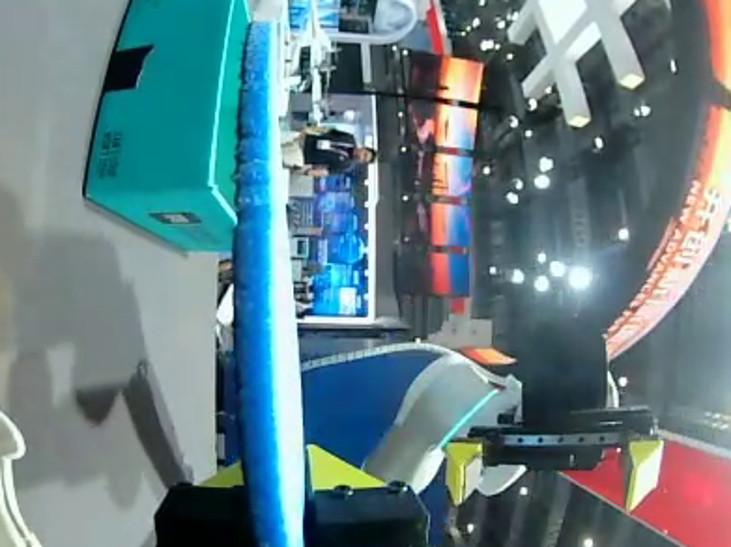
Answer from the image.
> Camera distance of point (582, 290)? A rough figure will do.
5.2 m
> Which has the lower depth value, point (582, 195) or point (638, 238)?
point (638, 238)
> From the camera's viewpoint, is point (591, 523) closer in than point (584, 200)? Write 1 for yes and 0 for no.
1
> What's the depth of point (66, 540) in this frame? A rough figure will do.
0.2 m
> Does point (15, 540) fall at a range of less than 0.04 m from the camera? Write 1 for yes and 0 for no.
0
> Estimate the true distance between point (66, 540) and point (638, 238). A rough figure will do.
5.7 m
